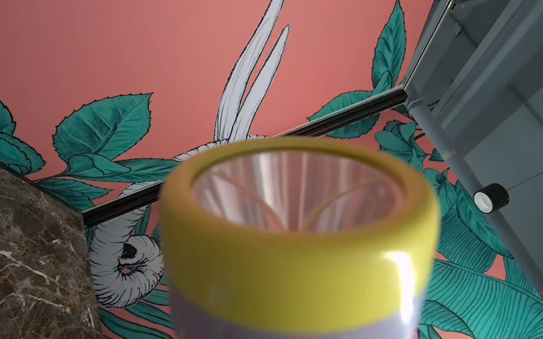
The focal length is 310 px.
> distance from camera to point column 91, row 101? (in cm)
57.2 cm.
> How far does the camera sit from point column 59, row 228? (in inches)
25.5 in.
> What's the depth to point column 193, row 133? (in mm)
754 mm.
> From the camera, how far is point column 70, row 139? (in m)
0.620 m.
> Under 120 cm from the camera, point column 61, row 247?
Yes.
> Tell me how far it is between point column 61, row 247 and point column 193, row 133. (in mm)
341 mm.
